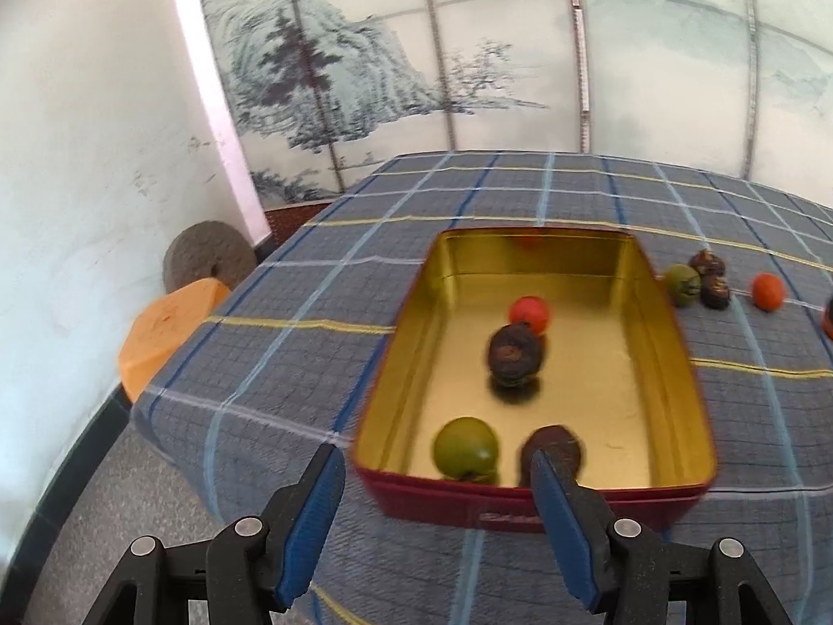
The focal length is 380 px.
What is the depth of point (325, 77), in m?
1.089
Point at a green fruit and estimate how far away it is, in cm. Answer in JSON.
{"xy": [465, 448], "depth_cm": 18.9}
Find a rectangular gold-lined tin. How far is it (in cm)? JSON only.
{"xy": [676, 379], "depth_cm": 19.5}
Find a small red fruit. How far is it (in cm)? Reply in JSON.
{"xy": [530, 314], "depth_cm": 26.2}
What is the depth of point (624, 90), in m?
0.726
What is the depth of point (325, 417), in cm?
25.3
